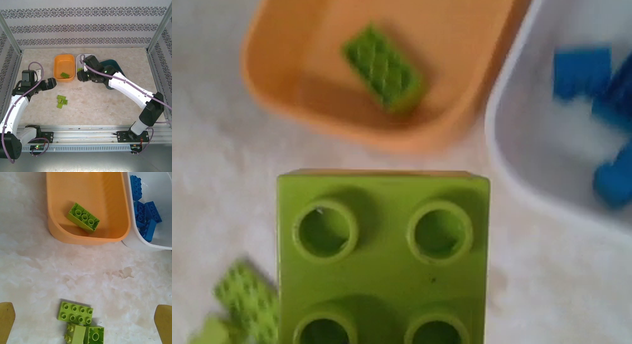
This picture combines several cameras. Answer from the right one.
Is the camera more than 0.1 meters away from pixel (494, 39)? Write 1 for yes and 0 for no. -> 1
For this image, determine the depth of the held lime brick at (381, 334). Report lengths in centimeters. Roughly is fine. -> 7 centimeters
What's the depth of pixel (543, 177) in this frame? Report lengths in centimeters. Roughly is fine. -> 32 centimeters
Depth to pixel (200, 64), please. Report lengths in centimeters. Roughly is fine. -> 42 centimeters
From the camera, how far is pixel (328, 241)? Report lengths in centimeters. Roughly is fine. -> 7 centimeters
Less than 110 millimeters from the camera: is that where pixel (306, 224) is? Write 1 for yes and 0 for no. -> 1
